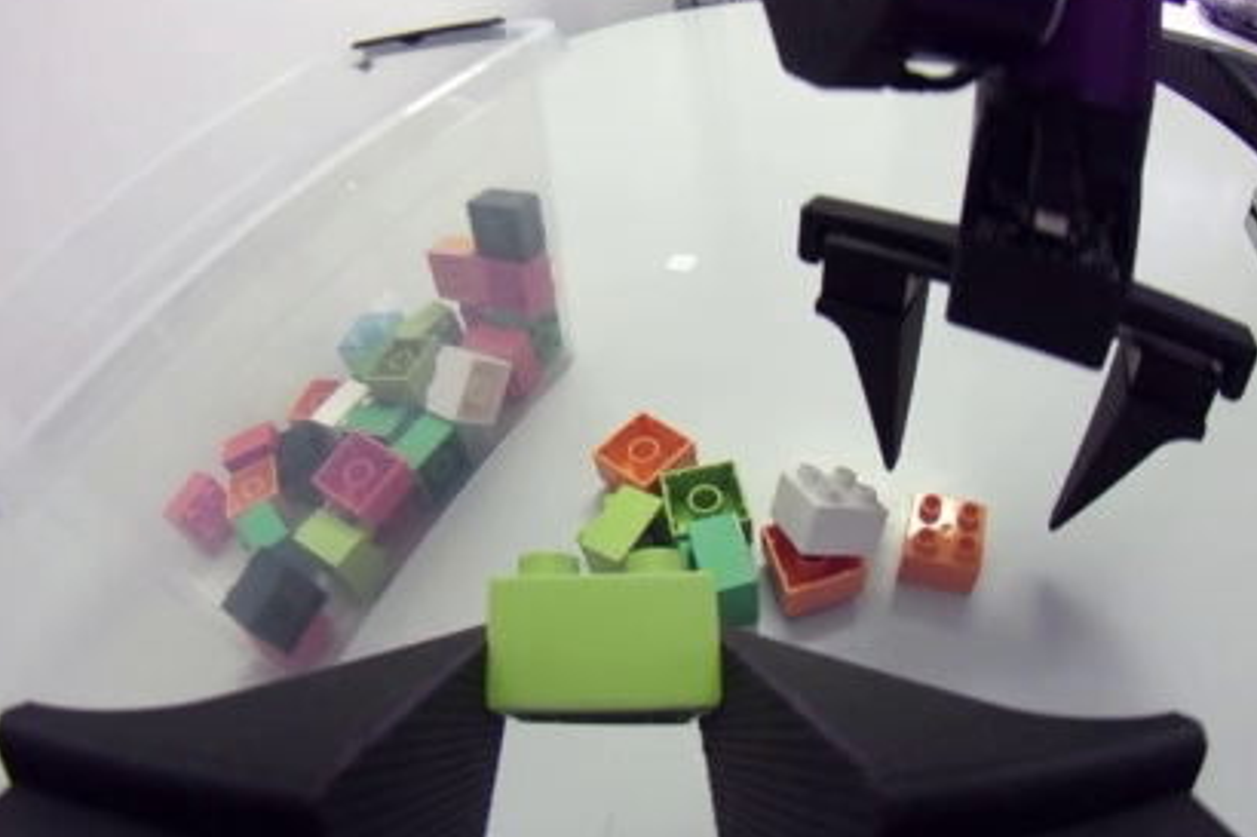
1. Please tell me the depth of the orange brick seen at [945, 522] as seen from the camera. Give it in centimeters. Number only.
24.4
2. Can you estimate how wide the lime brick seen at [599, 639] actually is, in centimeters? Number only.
2.1
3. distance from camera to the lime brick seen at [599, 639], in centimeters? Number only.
9.9
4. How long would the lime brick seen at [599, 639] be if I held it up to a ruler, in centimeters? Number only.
3.4
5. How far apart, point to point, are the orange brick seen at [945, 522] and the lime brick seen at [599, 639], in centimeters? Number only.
19.7
